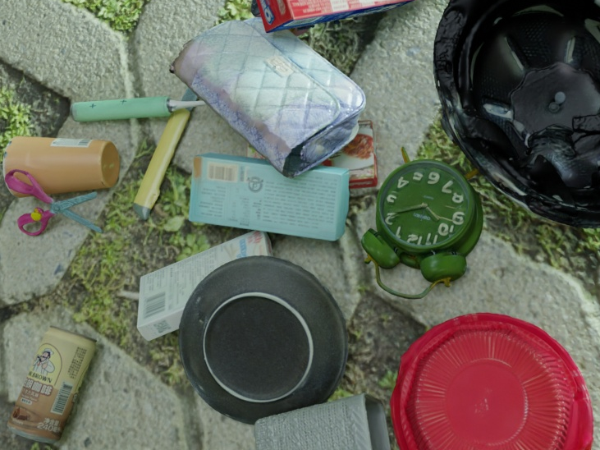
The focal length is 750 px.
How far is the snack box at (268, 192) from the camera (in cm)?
83.8
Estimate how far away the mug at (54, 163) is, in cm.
93.7
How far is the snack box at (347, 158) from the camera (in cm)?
88.1
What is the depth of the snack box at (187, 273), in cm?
83.0
